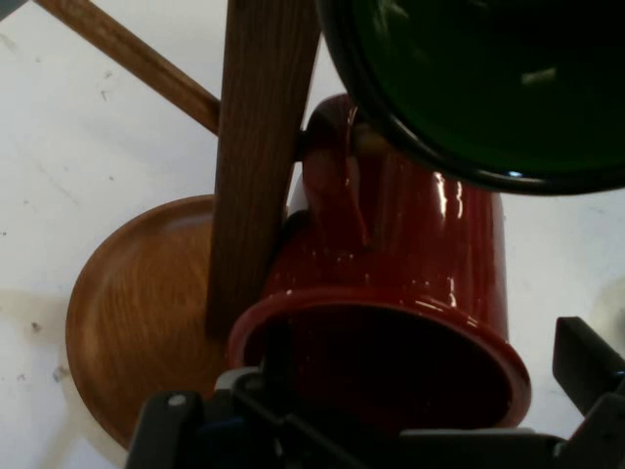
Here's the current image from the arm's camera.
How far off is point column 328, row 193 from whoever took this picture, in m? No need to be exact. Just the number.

0.17

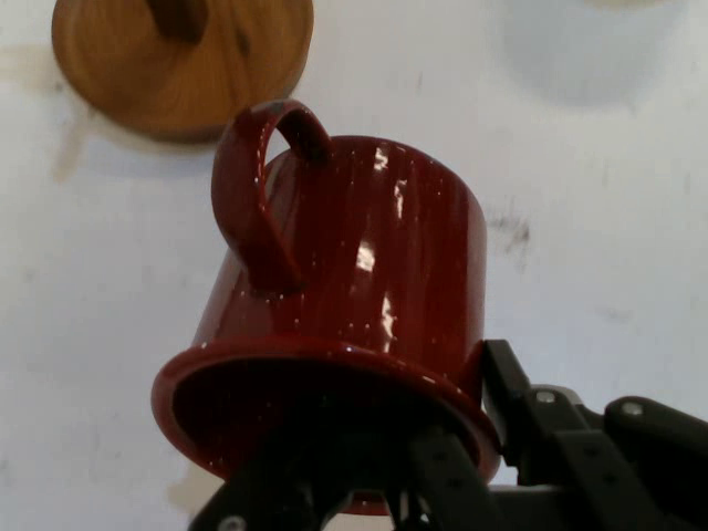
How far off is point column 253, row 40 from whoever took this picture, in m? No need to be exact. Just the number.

0.38

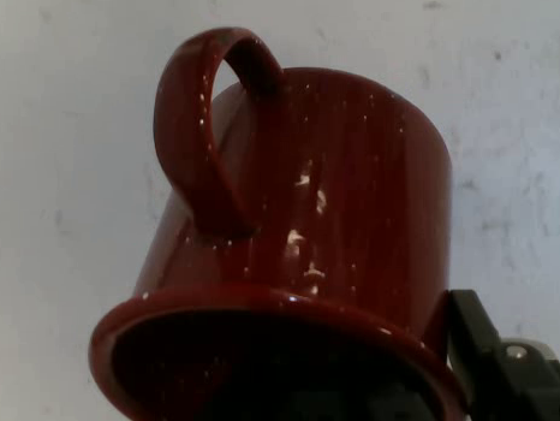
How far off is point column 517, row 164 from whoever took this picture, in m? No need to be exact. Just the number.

0.30

